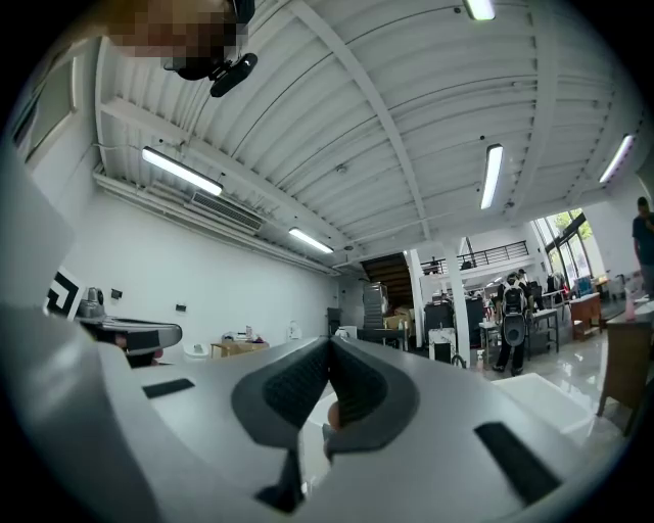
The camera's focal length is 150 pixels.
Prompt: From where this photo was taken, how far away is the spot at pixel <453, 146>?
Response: 51.8 in

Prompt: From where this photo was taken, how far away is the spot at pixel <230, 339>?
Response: 85.6 in

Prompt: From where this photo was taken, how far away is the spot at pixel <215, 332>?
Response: 91.0 in

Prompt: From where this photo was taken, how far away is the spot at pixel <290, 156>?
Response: 65.6 in

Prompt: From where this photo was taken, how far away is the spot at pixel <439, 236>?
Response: 120.5 in

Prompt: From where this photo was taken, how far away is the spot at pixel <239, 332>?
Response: 106.0 in

